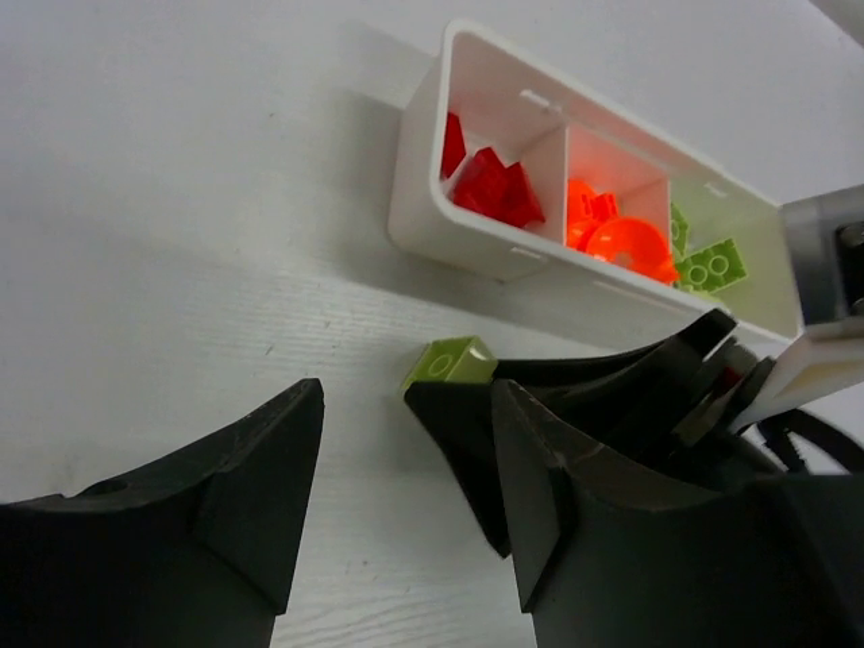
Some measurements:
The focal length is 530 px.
Query: What advance is still needed to bring the fingertips level with the small red lego at [454, 141] (cm)?
Result: Approximately 16.4 centimeters.
Query: Compute the lateral displacement of the small red lego at [454, 141] from the center of the fingertips. Give it in cm.
Result: From here, 1.6 centimeters right.
